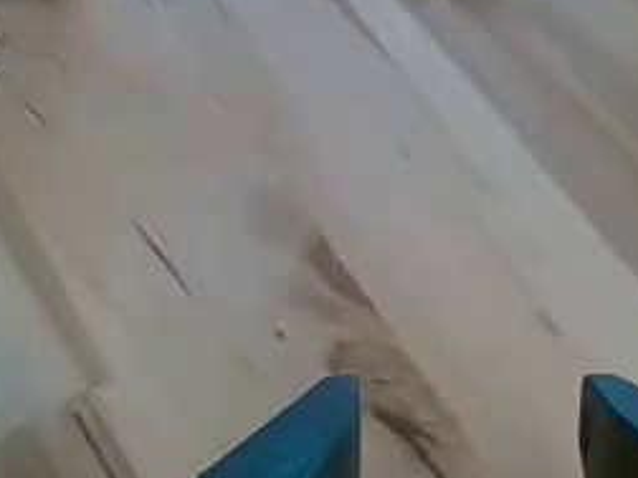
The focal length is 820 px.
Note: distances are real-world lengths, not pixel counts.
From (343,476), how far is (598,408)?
3.2 cm

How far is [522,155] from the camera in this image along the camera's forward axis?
0.524 ft

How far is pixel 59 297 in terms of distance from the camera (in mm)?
149

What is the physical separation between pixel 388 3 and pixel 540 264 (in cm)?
6.9

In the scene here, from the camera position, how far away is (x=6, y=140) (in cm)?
16.6

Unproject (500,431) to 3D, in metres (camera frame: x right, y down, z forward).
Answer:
(0.030, 0.032, 0.134)

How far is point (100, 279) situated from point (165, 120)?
3.6cm

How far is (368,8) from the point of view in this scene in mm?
180

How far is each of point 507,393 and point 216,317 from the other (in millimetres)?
52

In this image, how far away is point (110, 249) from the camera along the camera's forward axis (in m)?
0.153

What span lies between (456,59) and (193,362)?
83mm

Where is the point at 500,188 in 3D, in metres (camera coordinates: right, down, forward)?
(0.035, -0.010, 0.156)

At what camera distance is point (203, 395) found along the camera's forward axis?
13.9 cm

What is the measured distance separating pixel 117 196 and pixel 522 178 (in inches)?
3.02

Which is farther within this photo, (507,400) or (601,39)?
(601,39)

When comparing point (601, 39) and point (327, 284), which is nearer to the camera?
point (327, 284)

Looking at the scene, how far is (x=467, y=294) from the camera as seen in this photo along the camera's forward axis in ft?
0.478

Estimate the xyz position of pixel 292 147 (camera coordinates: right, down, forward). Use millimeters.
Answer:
(-5, -18, 163)

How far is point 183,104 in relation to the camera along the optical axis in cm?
16.9

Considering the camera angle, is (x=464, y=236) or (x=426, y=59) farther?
(x=426, y=59)

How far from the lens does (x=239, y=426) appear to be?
0.447ft
